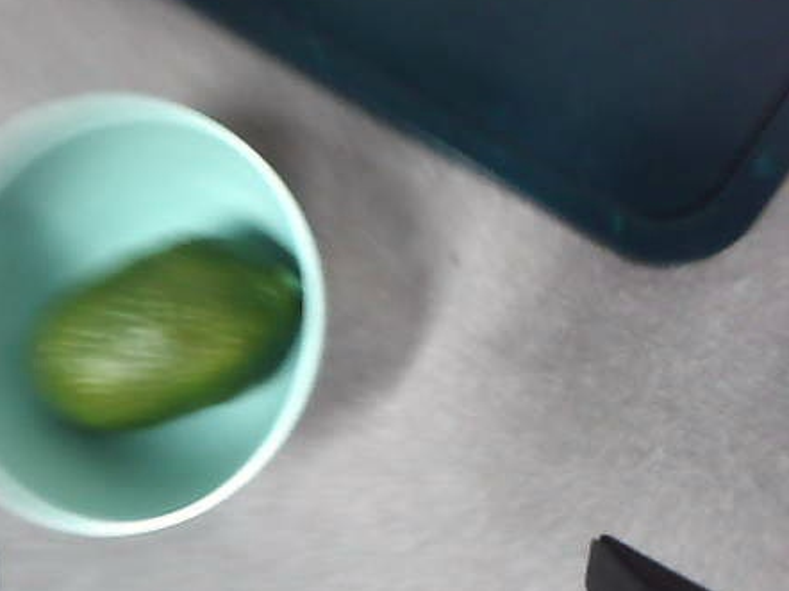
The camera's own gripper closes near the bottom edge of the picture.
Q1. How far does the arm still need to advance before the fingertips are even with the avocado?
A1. about 11.3 centimeters

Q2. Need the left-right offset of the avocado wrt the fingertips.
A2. left: 3.7 centimeters

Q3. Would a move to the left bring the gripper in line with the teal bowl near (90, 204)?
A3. yes

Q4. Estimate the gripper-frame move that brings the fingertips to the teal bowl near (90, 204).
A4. left: 6.5 centimeters, up: 2.8 centimeters, forward: 15.6 centimeters

